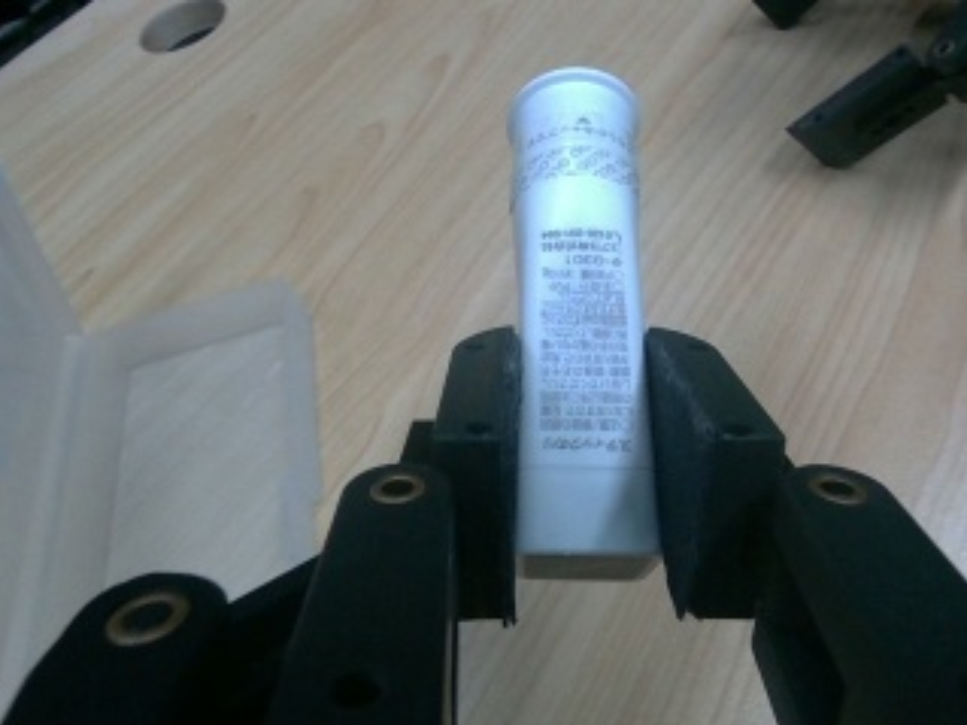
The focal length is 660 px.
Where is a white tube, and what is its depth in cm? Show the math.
Location: (577, 286)
Edges: (519, 324), (640, 322)
Span in the image = √((640 - 519)² + (324 - 322)²) = 121 px
True span ≈ 1.9 cm
Depth = focal length × true span / span in the image = 660 × 1.9 / 121 = 10.4 cm
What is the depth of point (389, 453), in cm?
19.6
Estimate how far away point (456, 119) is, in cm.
27.2
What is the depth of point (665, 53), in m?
0.272
